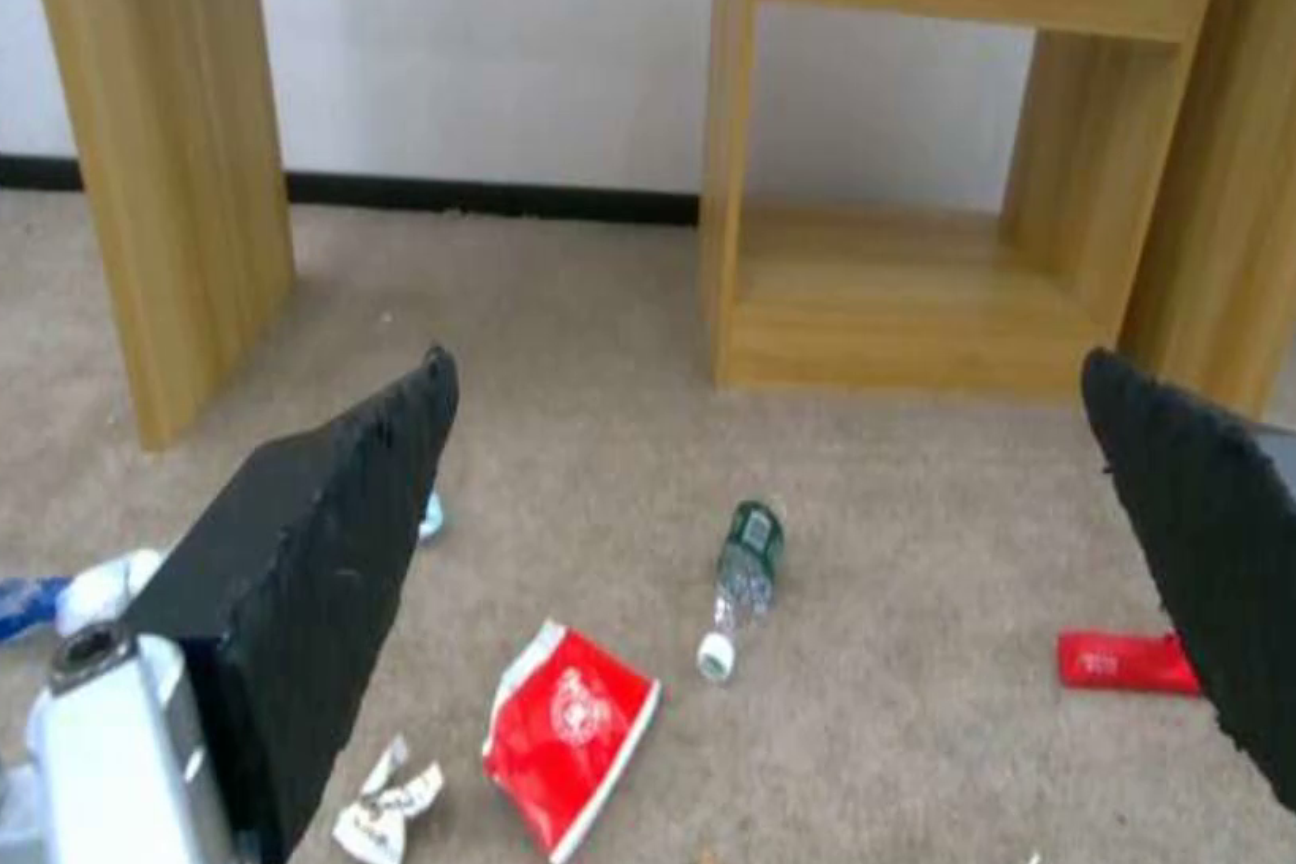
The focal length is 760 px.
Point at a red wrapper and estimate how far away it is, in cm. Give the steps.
Position in the image: (570, 714)
Opposite edges: (494, 707), (616, 780)
Size in the image = sqrt((616 - 494)^2 + (780 - 707)^2) = 142 px
Real size ≈ 10.1 cm
Distance = focal length * real size / size in the image = 760 * 10.1 / 142 = 54.1 cm
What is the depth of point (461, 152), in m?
1.39
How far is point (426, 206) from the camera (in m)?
1.40
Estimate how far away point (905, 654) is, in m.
0.72
